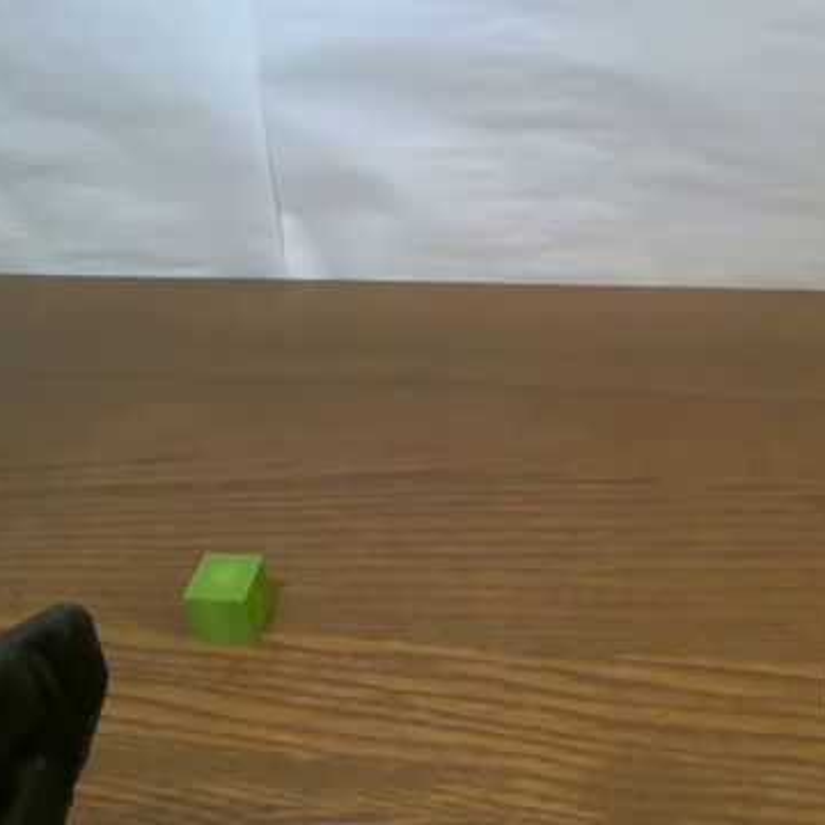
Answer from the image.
Question: Could a parallel gripper set to 8 cm close around the green cube? (yes/no)
Answer: Yes.

Question: What's the depth to the green cube?
Answer: 30.5 cm.

